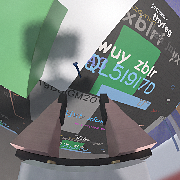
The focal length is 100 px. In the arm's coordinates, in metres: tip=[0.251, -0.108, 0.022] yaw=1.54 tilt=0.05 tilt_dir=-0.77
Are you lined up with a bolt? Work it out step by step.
Bolt: at (77, 69)
Going straight down, the gripper lands at: (84, 69)
Offset right in the image ≈ -0.012 m
Offset up in the image ≈ 0.004 m
Image right, in the arm's axes = (cos(yaw), sin(yaw)) = (cos(1.54), sin(1.54)) = (0.031, 1.000)
Image up, in the arm's axes = (-sin(yaw), cos(yaw)) = (-1.000, 0.031)
Move = offset right * image right + offset up * image up = -0.012 * (0.031, 1.000) + 0.004 * (-1.000, 0.031) = (-0.004, -0.012) m
Goal = tip + move = (0.251, -0.108) + (-0.004, -0.012) = (0.247, -0.120) m
Length of the move = sqrt((-0.004)^2 + (-0.012)^2) = 0.013 m
Lined up (within 0.02 m)? 0.013 < 0.02, so yes
